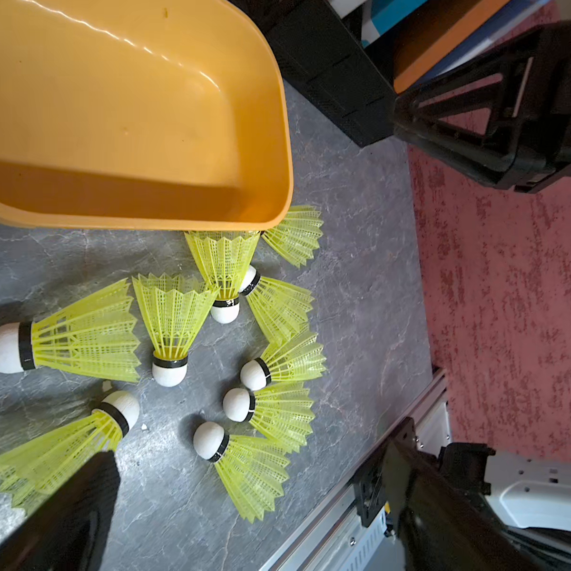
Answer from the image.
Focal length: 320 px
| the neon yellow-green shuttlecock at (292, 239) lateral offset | 4 centimeters to the right |
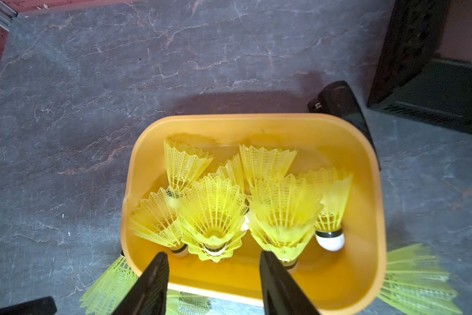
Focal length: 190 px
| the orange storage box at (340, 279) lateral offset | 12 centimeters to the right |
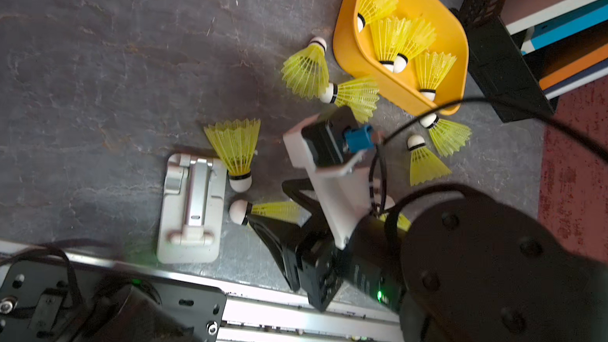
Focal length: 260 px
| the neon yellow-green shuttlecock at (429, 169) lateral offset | 25 centimeters to the right |
